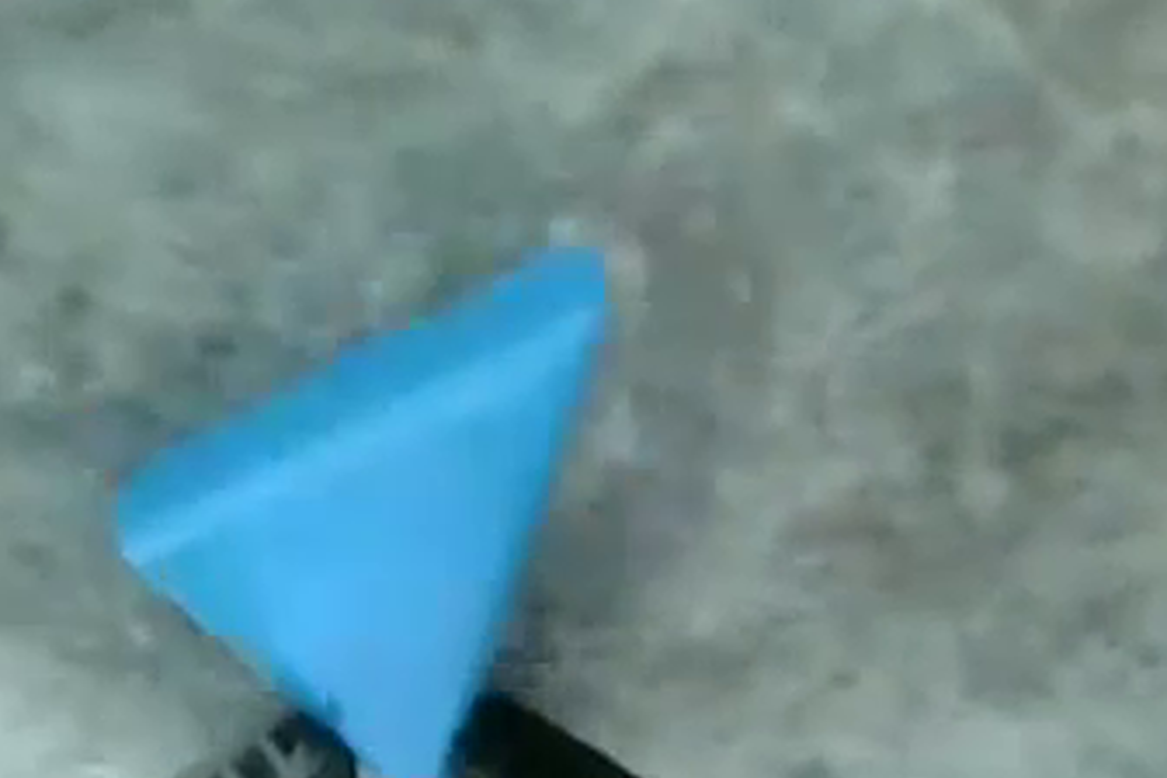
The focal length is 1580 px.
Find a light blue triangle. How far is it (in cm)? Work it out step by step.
Location: (373, 494)
Endpoints: (227, 417), (531, 538)
Span in the image = √((531 - 227)² + (538 - 417)²) = 327 px
Actual span ≈ 2.2 cm
Distance from the camera = focal length × actual span / span in the image = 1580 × 2.2 / 327 = 10.6 cm
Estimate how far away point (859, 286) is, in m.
0.11
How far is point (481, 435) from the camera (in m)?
0.10
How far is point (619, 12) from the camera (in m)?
0.10
